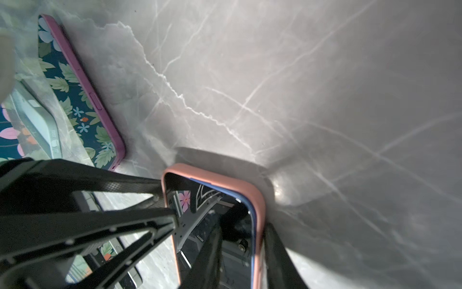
Query: The pink phone case seen at (241, 187): nearer than 2 inches to the end effector's fingertips? Answer yes or no.
Result: yes
